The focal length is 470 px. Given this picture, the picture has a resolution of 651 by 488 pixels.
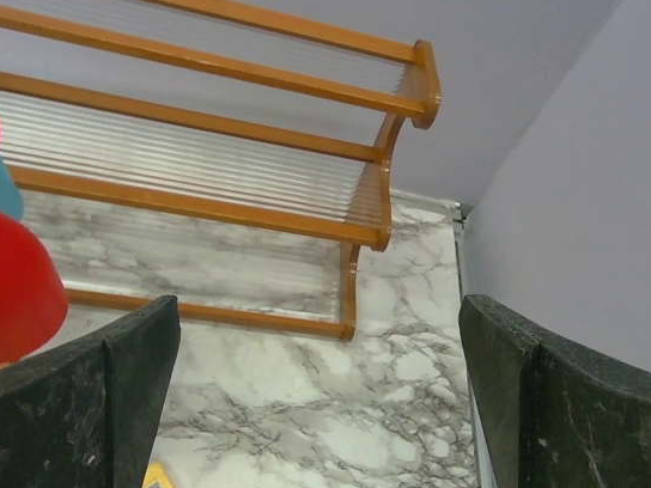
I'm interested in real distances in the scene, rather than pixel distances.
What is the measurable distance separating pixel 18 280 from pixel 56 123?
18.01 inches

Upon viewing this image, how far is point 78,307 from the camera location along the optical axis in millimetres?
534

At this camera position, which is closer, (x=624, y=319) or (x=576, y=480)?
(x=576, y=480)

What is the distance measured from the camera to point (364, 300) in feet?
2.057

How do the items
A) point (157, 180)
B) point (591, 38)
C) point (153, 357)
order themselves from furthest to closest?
point (157, 180) → point (591, 38) → point (153, 357)

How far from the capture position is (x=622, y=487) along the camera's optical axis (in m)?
0.066

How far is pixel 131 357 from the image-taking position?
11.4 centimetres

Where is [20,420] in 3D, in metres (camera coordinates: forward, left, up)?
(0.075, 0.048, -0.028)

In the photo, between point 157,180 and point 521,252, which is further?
point 157,180

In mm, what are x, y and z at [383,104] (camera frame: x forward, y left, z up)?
(399, -50, 118)

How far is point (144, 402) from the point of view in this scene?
0.121 metres

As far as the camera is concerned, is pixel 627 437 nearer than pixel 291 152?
Yes

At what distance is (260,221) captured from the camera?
463 mm

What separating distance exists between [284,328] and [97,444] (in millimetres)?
472

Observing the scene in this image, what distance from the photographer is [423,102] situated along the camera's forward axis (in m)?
0.407

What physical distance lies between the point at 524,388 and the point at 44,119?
69.4cm

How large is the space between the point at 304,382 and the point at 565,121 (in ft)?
1.486

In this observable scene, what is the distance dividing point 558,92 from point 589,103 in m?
0.076

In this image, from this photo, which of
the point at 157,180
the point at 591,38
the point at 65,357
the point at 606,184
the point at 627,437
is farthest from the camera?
the point at 157,180

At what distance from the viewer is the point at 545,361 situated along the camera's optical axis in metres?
0.090

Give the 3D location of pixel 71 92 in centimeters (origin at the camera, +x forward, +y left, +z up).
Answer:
(50.2, 26.8, 16.0)

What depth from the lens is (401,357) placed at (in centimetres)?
59.1

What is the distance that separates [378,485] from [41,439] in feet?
1.584
